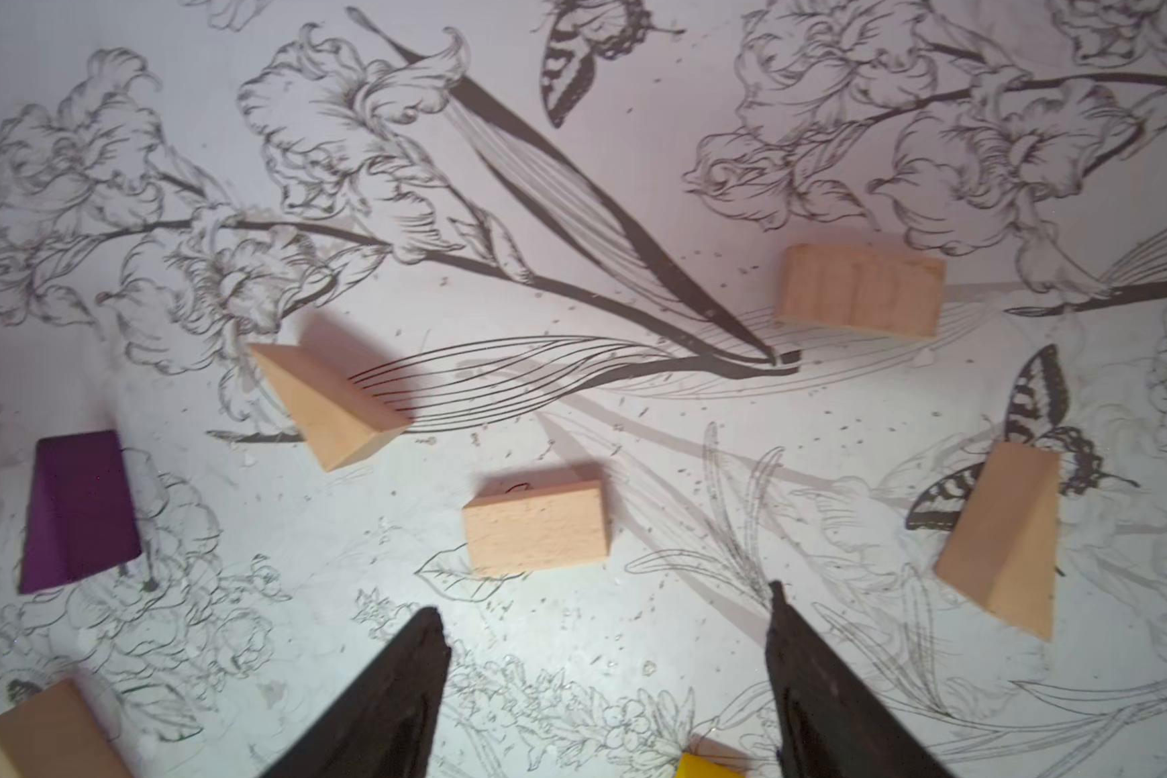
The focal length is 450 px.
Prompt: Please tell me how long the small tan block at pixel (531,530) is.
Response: 0.059 m.

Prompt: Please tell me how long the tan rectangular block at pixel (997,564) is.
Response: 0.063 m.

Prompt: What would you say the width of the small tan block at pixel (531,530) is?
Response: 0.031 m.

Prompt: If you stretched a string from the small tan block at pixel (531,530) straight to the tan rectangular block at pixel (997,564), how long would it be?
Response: 0.178 m.

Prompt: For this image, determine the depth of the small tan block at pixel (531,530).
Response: 0.190 m.

